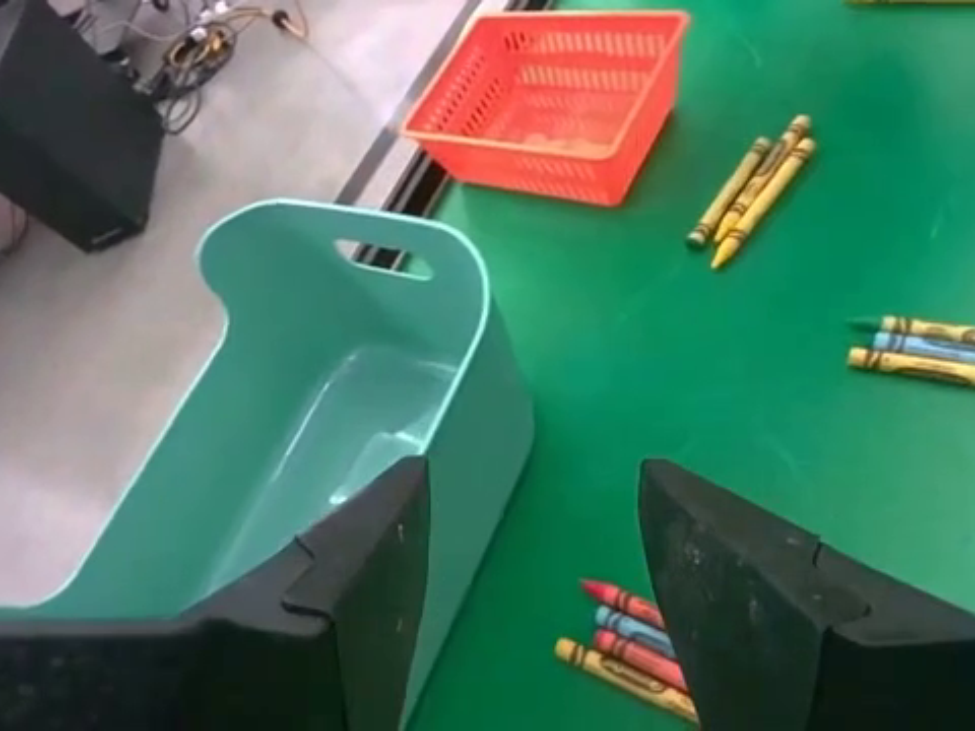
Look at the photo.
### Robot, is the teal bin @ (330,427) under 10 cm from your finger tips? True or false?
false

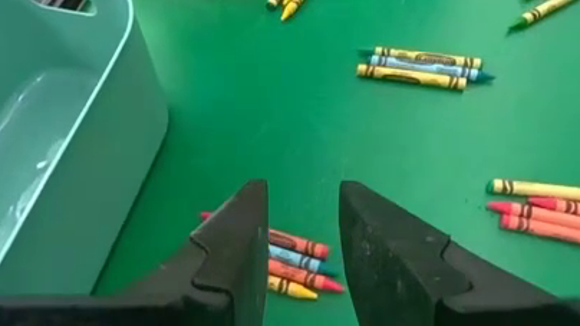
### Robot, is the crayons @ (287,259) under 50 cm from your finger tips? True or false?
true

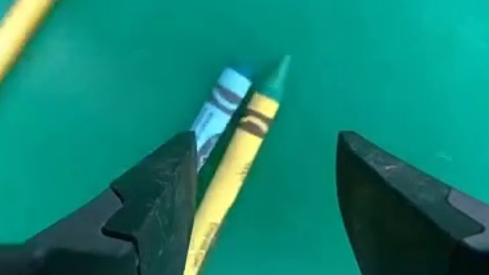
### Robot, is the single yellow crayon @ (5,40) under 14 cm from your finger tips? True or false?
true

